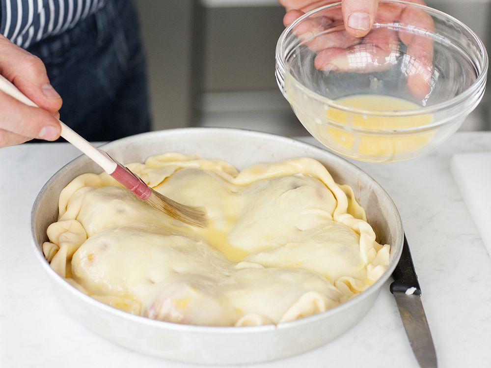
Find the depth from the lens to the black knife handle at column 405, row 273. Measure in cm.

56.0

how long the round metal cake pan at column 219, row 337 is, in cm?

26.3

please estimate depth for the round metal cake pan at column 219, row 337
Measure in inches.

19.0

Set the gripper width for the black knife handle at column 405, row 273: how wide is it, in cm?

1.8

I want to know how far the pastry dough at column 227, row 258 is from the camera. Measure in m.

0.584

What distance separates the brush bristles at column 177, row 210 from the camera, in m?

0.591

